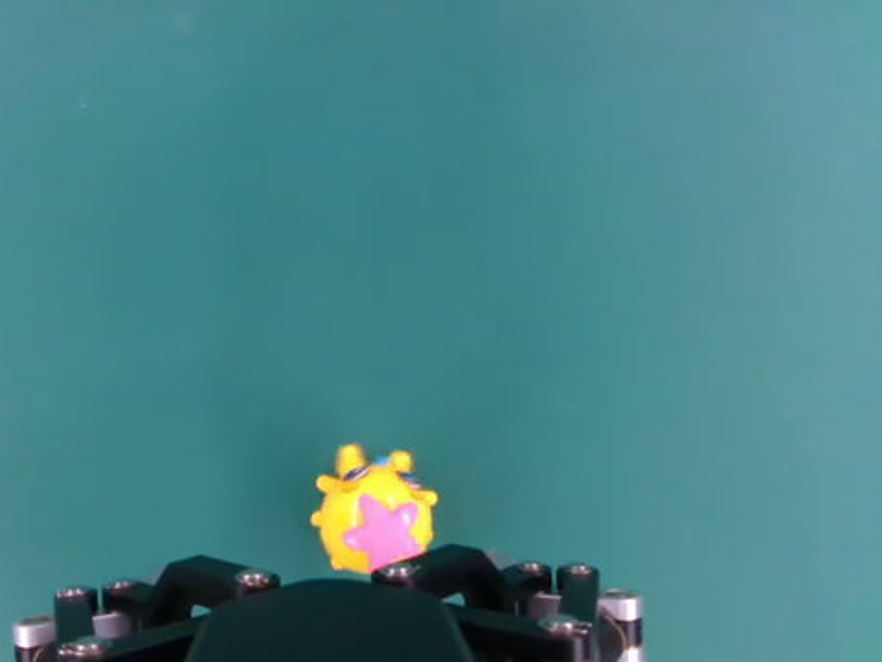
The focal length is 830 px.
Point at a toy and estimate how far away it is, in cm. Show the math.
Position in the image: (373, 515)
Edges: (322, 505), (431, 518)
Size in the image = sqrt((431 - 322)^2 + (518 - 505)^2) = 110 px
Physical size ≈ 5.0 cm
Distance = focal length * physical size / size in the image = 830 * 5.0 / 110 = 37.7 cm
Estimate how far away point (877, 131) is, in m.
0.415
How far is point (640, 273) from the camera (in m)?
0.408
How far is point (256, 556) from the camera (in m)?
0.397
